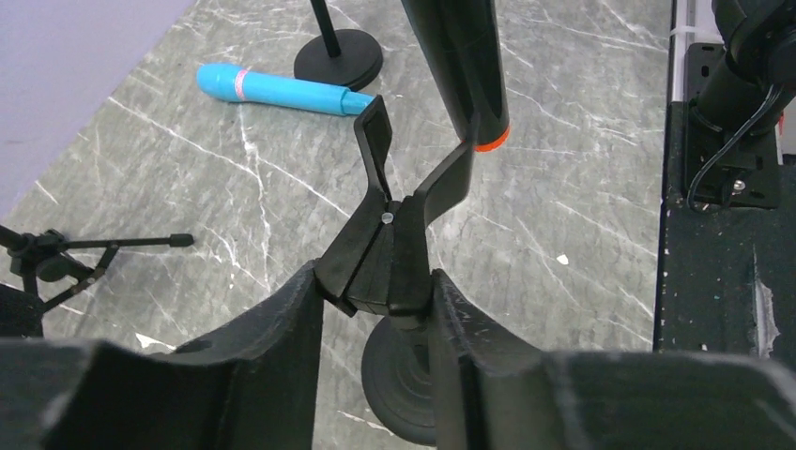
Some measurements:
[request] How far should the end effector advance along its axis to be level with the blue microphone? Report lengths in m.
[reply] 0.361
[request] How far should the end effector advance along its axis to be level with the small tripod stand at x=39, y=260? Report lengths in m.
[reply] 0.112
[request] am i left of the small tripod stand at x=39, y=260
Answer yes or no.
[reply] No.
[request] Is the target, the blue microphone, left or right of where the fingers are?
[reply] left
